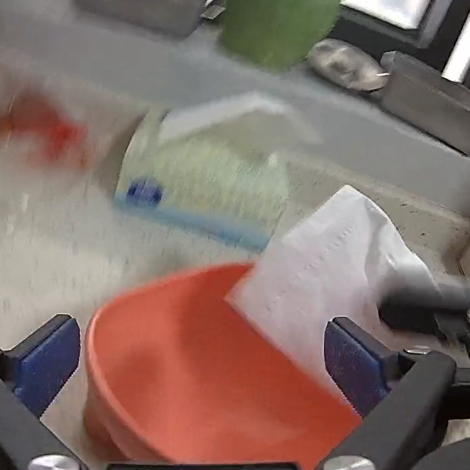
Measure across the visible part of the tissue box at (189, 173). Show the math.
Physical size ~ 12.7 cm
Opposite edges: (126, 153), (286, 204)
Size in pixels = sqrt((286 - 126)**2 + (204 - 153)**2) = 168 px
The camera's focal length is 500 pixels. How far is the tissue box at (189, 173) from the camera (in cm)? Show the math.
Depth = focal length * physical size / size in pixels = 500 * 12.7 / 168 = 37.8 cm
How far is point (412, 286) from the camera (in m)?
0.18
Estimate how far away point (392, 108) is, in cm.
45.6
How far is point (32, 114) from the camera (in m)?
0.42
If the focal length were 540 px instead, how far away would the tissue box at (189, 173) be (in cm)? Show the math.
Depth = focal length * physical size / size in pixels = 540 * 12.7 / 168 = 40.8 cm
